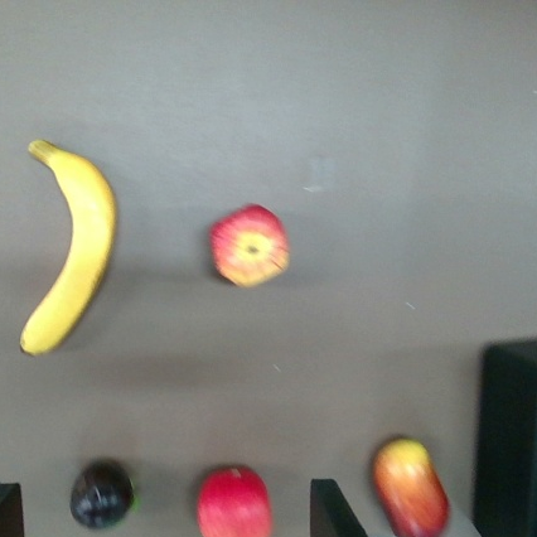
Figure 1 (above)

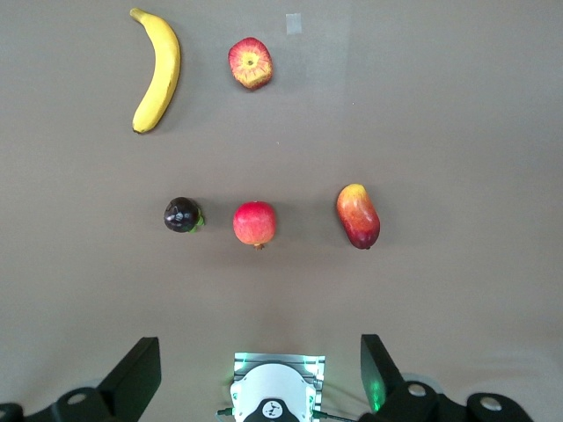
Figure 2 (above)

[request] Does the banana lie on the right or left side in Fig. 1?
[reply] Left.
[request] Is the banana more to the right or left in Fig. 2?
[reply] Left.
